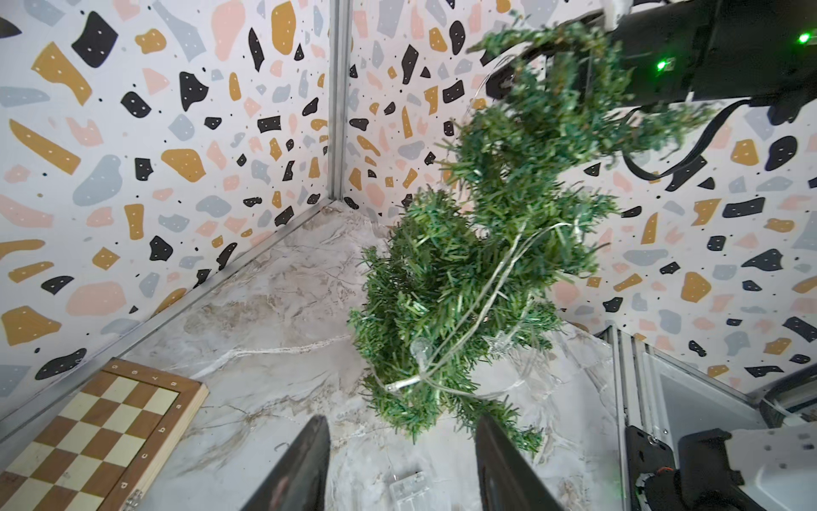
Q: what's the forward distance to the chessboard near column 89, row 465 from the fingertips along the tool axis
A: 11.5 centimetres.
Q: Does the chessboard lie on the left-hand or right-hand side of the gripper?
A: Left.
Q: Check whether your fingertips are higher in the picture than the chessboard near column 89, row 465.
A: Yes.
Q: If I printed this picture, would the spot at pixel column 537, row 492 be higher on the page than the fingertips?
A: No.
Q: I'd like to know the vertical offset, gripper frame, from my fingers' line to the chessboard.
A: 21.9 centimetres down.
